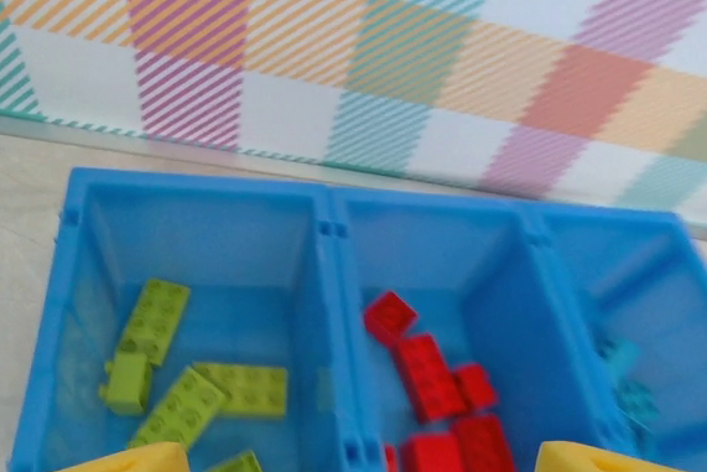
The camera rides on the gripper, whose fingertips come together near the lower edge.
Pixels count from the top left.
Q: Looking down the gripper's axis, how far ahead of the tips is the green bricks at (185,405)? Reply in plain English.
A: Close to 17 centimetres.
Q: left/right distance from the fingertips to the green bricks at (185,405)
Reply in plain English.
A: Around 11 centimetres left.
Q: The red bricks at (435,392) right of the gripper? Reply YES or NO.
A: YES
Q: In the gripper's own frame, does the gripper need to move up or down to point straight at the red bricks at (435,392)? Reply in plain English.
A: It's down in the gripper's frame.
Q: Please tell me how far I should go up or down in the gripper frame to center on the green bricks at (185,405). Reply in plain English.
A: It's 13 centimetres down.
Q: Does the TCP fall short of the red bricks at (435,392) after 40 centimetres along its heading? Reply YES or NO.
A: NO
